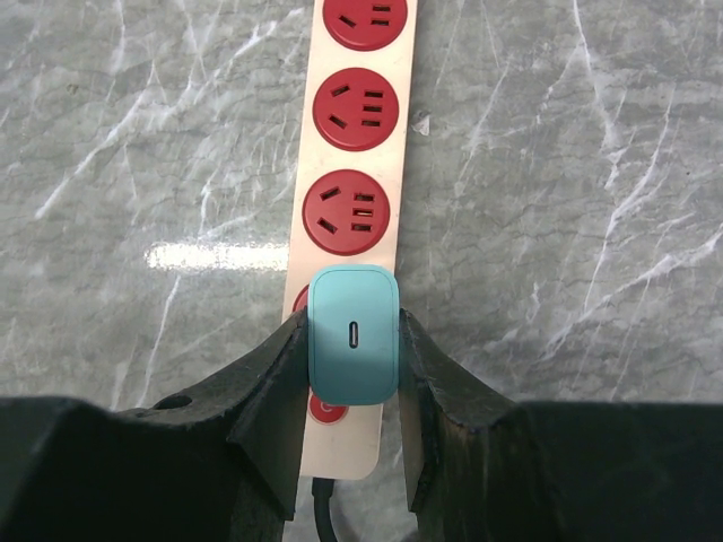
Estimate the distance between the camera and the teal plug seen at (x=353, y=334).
approximately 5.2 inches

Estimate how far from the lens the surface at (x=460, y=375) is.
approximately 3.6 inches

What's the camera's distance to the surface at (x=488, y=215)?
approximately 8.5 inches

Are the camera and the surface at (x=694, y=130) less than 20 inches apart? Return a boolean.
true

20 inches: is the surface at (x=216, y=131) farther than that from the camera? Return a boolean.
false

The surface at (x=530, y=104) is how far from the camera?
approximately 8.6 inches

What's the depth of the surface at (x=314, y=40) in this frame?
approximately 7.6 inches

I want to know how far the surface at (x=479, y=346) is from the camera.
approximately 8.4 inches

